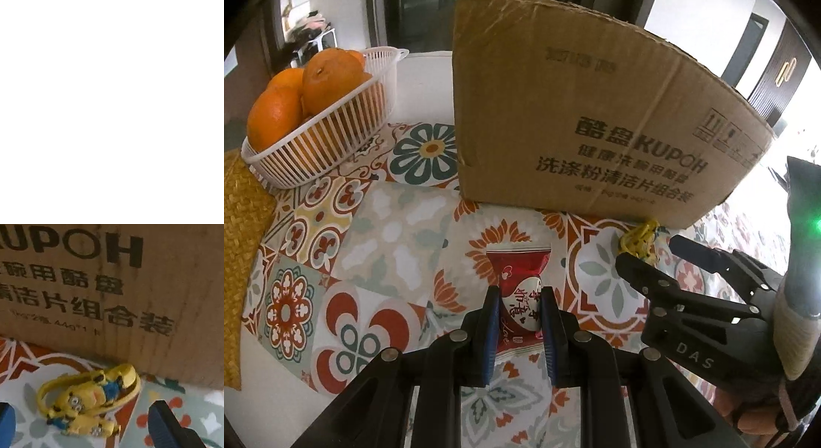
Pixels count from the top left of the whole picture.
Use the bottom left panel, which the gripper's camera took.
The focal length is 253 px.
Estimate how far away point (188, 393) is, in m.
0.137
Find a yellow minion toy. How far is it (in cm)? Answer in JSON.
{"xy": [91, 400], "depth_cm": 12.3}
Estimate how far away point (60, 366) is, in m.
0.155
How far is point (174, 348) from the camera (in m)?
0.109
